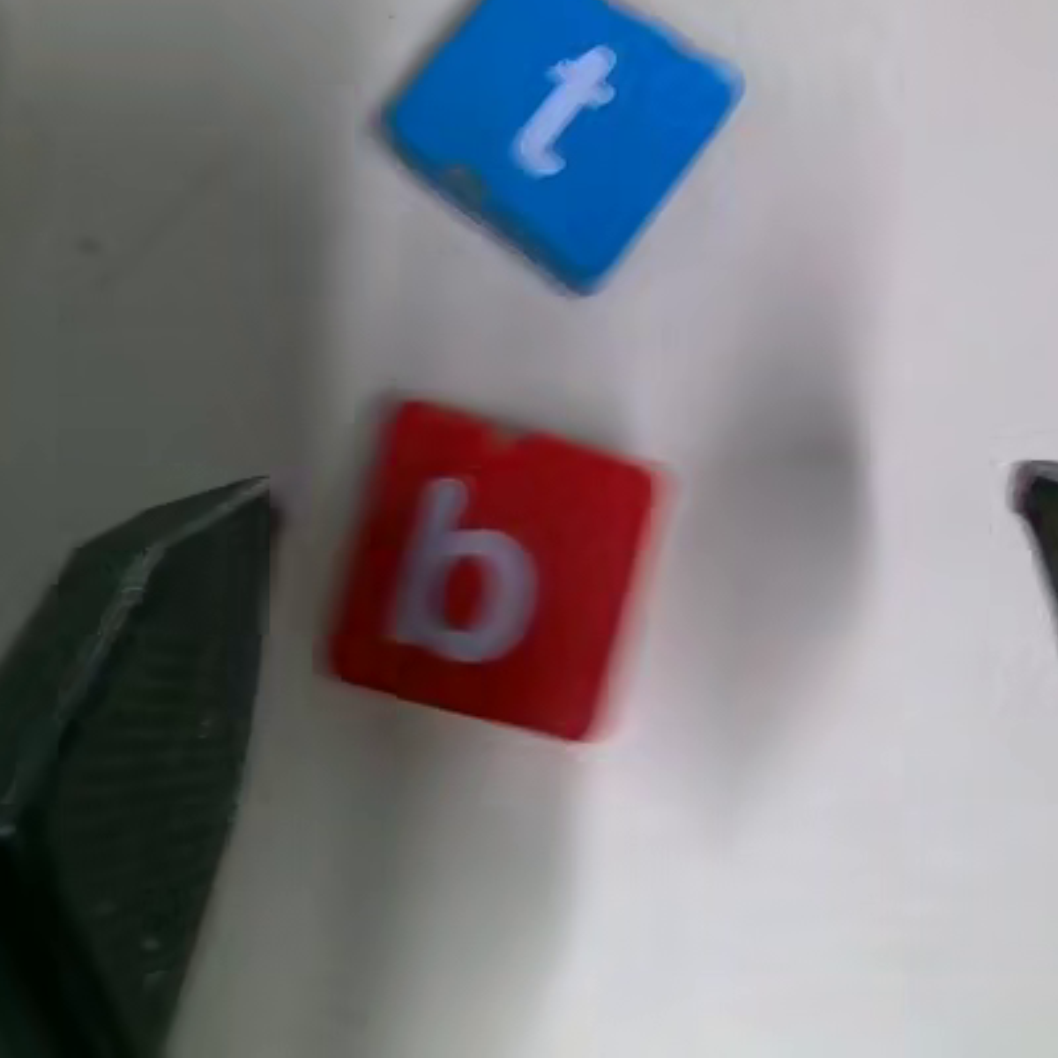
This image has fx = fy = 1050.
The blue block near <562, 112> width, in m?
My estimate is 0.032 m.
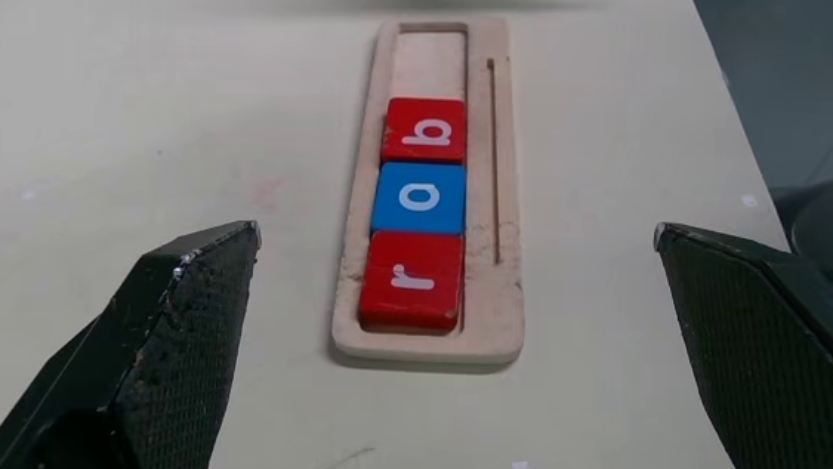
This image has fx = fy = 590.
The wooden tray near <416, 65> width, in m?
My estimate is 0.059 m.
